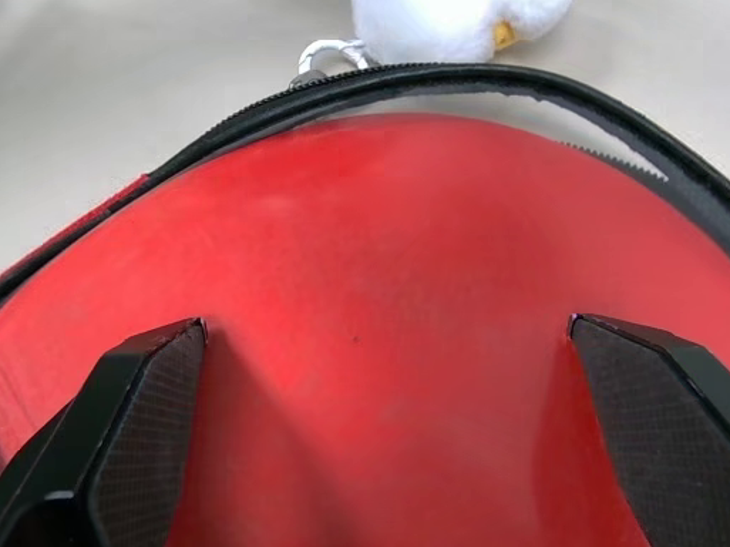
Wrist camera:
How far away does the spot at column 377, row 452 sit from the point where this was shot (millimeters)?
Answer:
I'd estimate 91 mm.
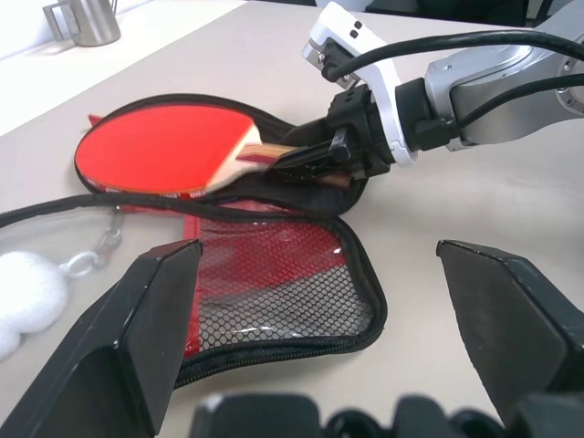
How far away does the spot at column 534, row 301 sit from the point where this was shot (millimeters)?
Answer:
I'd estimate 66 mm.
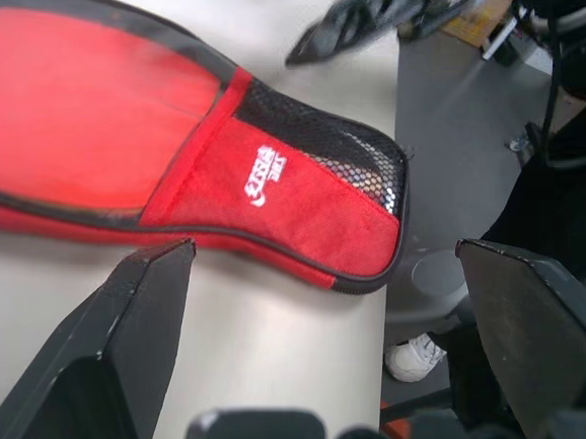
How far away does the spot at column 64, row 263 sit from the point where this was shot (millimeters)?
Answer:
I'd estimate 153 mm.
